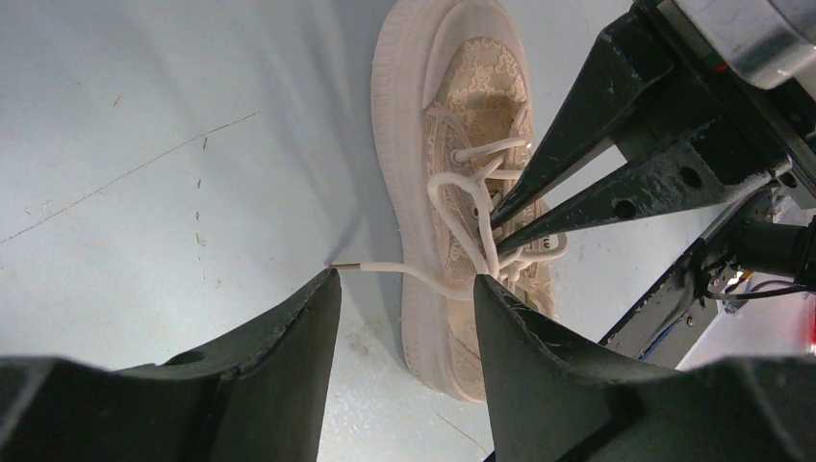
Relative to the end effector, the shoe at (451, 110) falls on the right.
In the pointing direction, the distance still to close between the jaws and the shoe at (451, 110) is 12.0 centimeters.
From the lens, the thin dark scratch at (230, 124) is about 20.4 centimeters away.
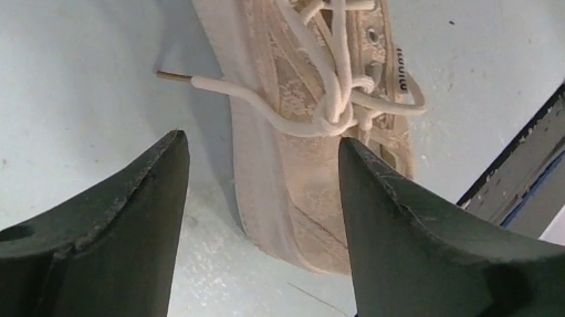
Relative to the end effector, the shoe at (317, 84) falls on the right.
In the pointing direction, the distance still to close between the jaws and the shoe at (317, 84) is 5.0 centimeters.
